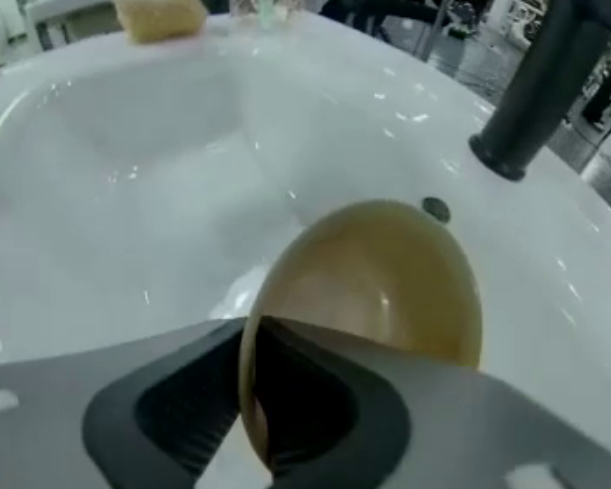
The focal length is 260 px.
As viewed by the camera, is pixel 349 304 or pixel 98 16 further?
pixel 98 16

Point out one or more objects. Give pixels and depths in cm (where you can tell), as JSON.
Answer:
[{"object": "brown bowl", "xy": [377, 283], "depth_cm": 14.6}, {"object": "white sink basin", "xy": [123, 172]}]

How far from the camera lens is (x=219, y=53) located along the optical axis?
199mm

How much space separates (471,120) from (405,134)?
2.69 inches

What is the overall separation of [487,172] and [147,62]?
11.26 inches

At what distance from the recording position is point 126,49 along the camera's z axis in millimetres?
175

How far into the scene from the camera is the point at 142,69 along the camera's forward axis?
17.6 centimetres

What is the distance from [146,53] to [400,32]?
2.19 m

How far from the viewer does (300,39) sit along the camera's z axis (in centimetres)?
21.8

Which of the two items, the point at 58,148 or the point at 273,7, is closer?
the point at 58,148

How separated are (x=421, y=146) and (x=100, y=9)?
857mm

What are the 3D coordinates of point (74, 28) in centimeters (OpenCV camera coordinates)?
(-62.6, -57.3, 39.8)

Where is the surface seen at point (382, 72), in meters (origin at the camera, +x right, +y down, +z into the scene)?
(0.072, -0.143, 0.198)

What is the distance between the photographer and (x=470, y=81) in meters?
1.51

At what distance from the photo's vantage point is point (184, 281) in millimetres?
191

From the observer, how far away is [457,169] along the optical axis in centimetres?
15.2

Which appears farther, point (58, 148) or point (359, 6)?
point (359, 6)

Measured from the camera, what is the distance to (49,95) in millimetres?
139
